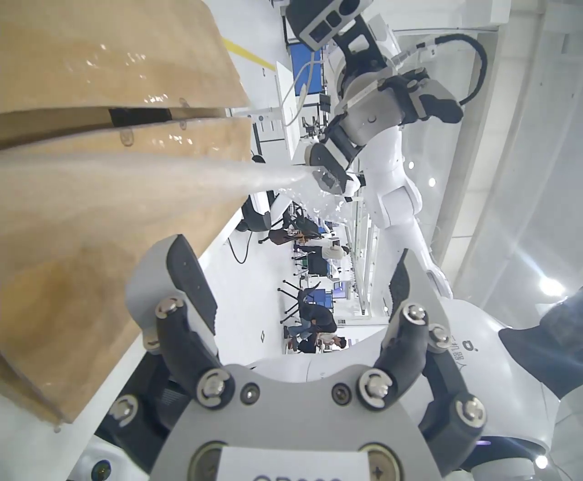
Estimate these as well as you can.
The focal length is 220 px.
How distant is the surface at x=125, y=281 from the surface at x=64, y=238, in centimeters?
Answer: Roughly 4.8 cm
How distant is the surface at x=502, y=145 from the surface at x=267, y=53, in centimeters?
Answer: Roughly 462.5 cm
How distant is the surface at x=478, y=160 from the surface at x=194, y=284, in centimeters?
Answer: Roughly 555.6 cm
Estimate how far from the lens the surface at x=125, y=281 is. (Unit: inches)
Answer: Roughly 4.8 in
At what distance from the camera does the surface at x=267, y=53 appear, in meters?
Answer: Roughly 3.515 m
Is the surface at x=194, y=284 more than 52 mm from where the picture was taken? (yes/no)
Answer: Yes
